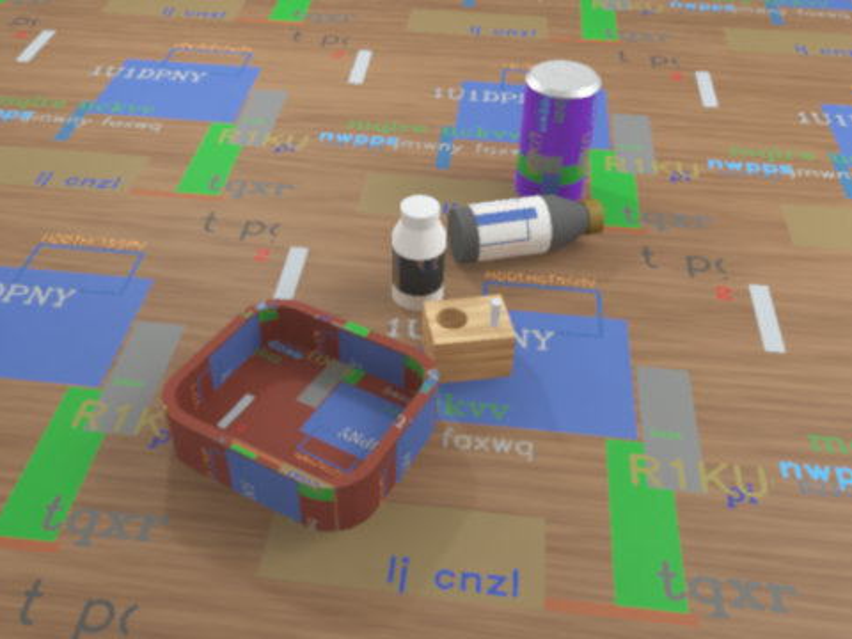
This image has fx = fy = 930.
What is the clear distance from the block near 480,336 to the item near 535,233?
7.7 cm.

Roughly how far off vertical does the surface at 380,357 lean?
0 degrees.

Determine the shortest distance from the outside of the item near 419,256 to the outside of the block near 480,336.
3.7 cm.

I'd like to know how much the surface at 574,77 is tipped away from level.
0 degrees.

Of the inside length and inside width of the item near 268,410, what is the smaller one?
12.5 cm.

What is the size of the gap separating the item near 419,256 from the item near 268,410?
8.0 cm.

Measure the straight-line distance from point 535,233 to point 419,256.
12.0 cm.

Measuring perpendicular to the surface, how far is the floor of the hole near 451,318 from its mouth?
1.2 cm.

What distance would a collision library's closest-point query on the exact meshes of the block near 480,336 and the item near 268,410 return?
1.5 cm.

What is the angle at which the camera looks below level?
41 degrees.

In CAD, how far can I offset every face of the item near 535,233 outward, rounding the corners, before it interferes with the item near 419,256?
2.4 cm.

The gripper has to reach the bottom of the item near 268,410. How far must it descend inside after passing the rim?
3.6 cm.

